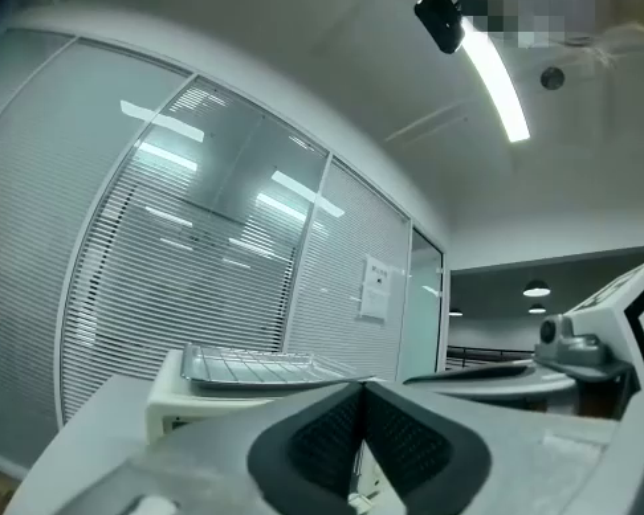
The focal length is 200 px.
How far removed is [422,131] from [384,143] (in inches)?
17.16

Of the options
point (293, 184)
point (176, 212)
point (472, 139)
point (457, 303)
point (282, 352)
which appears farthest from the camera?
point (457, 303)

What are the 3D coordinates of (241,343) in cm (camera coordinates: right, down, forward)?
(-40.0, 40.8, 90.7)

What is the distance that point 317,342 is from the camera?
3.668 feet

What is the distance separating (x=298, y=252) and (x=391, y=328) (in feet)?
3.22

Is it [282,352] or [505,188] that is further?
[505,188]

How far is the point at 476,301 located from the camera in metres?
3.63

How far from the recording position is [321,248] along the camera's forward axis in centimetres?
126.1

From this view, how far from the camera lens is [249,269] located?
1.00 metres

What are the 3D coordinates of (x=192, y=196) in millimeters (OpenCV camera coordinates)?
(-628, -300, 905)

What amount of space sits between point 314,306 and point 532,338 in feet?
16.08

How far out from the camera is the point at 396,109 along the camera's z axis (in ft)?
5.51

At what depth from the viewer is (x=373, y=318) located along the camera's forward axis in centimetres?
139.5

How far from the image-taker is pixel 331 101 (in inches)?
62.05

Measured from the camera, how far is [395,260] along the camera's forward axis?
1663mm

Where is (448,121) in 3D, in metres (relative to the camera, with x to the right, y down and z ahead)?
(1.225, -1.453, 1.611)

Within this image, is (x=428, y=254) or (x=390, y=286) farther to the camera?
(x=428, y=254)

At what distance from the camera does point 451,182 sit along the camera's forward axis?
7.903ft

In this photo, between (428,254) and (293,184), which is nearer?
(293,184)

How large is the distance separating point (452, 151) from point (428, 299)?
1847 mm

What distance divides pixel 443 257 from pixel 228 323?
96.53 inches

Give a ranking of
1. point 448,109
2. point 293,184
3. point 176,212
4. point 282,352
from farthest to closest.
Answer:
point 448,109 → point 293,184 → point 282,352 → point 176,212

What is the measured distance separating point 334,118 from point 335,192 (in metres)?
0.74
